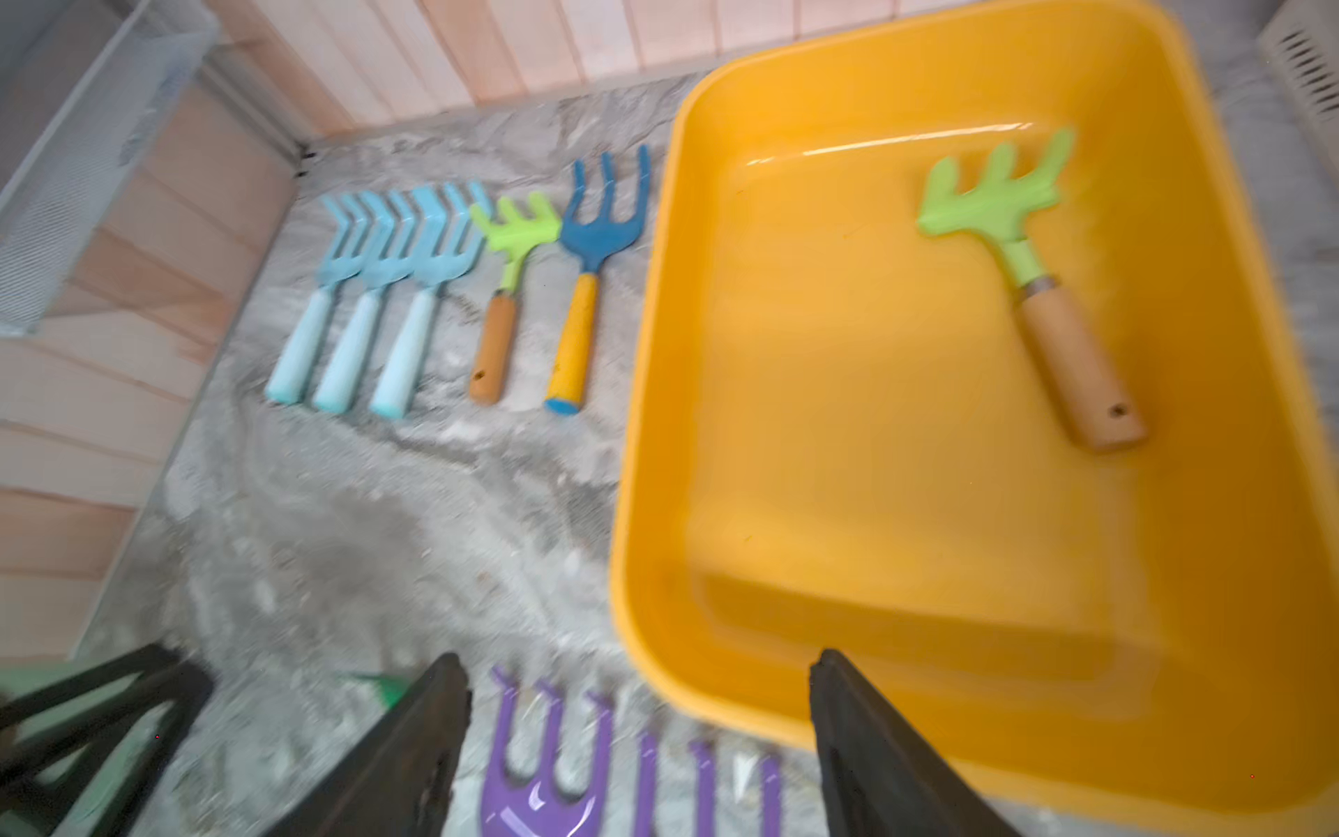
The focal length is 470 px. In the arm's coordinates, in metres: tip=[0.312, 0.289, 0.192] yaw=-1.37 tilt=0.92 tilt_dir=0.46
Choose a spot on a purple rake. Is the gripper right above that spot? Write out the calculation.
Purple rake: at (518, 812)
Spot straight below the gripper: (751, 656)
Error right in the picture ≈ -0.135 m
Error up in the picture ≈ -0.077 m
Picture right, in the arm's axes = (cos(yaw), sin(yaw)) = (cos(-1.37), sin(-1.37)) = (0.199, -0.980)
Picture up, in the arm's axes = (-sin(yaw), cos(yaw)) = (0.980, 0.199)
Move = error right × picture right + error up × picture up = -0.135 × (0.199, -0.980) + (-0.077) × (0.980, 0.199) = (-0.102, 0.117) m
Target = tip + move = (0.312, 0.289) + (-0.102, 0.117) = (0.210, 0.406) m
Length of the move = √((-0.102)² + 0.117²) = 0.155 m
Lined up (within 0.02 m)? 0.155 ≥ 0.02, so no
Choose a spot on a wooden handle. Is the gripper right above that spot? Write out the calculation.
Wooden handle: at (1104, 420)
Spot straight below the gripper: (751, 656)
Error right in the picture ≈ 0.174 m
Error up in the picture ≈ 0.097 m
Picture right, in the arm's axes = (cos(yaw), sin(yaw)) = (cos(-1.37), sin(-1.37)) = (0.199, -0.980)
Picture up, in the arm's axes = (-sin(yaw), cos(yaw)) = (0.980, 0.199)
Move = error right × picture right + error up × picture up = 0.174 × (0.199, -0.980) + 0.097 × (0.980, 0.199) = (0.130, -0.151) m
Target = tip + move = (0.312, 0.289) + (0.130, -0.151) = (0.442, 0.138) m
Length of the move = √(0.130² + (-0.151)²) = 0.199 m
Lined up (within 0.02 m)? 0.199 ≥ 0.02, so no
